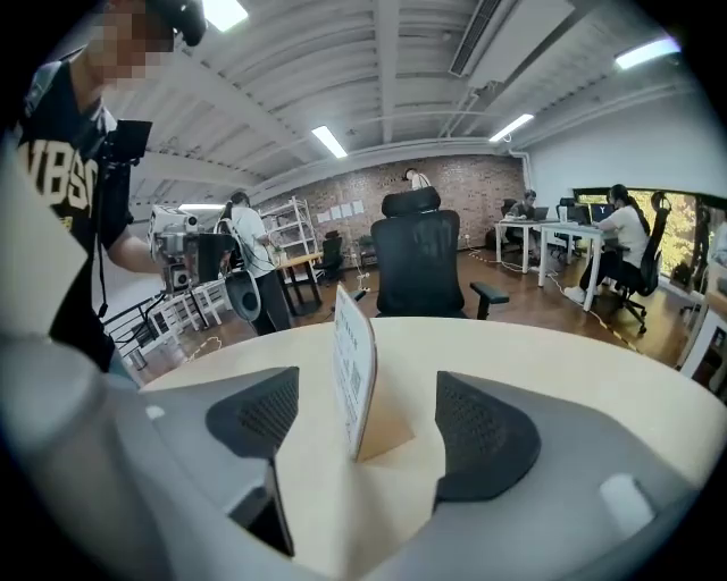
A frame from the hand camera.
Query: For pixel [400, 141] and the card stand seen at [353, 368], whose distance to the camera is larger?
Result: Probably pixel [400, 141].
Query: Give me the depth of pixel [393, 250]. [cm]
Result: It's 93.1 cm away.
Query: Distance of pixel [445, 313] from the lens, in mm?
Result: I'd estimate 843 mm.
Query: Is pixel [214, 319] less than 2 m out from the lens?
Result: nope
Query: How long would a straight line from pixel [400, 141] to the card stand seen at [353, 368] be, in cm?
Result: Straight line: 468.0 cm.
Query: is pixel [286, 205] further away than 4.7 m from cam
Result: nope
